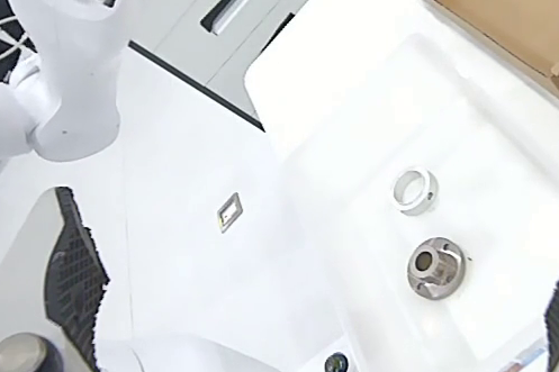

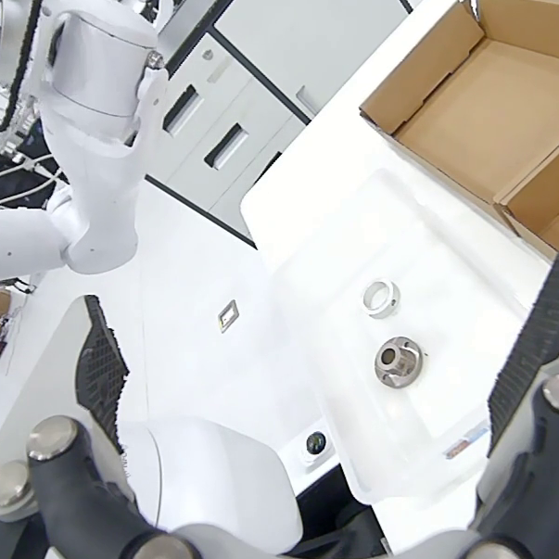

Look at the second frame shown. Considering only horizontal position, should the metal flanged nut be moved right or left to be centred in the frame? left
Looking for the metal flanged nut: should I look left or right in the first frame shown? right
